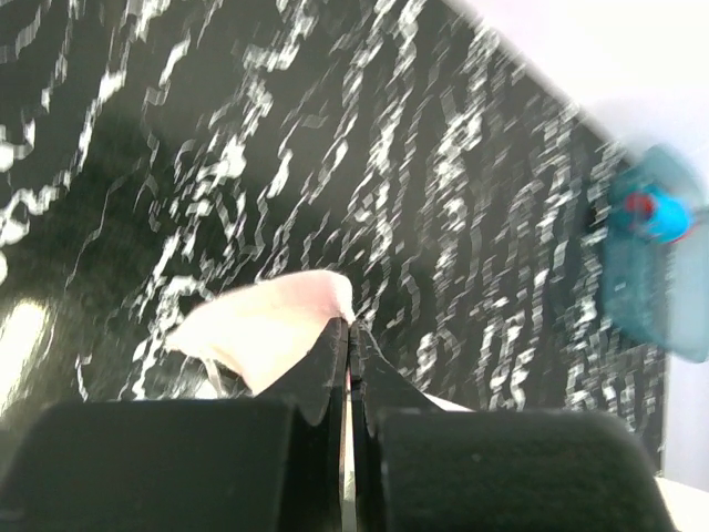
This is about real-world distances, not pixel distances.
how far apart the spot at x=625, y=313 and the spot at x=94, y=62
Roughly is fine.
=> About 85 centimetres, straight-line.
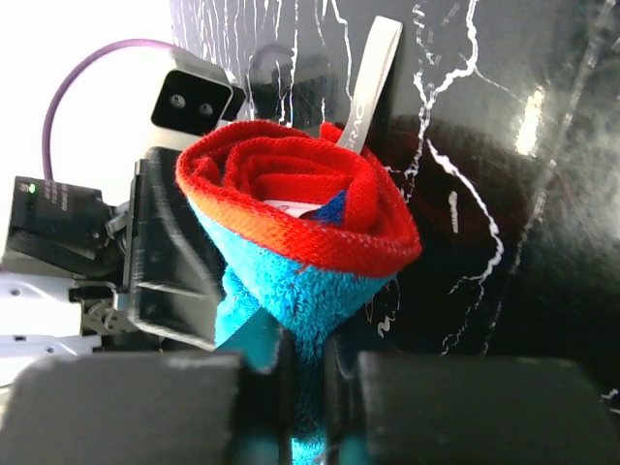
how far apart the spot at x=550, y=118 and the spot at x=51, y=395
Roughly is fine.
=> About 9 centimetres, straight-line.
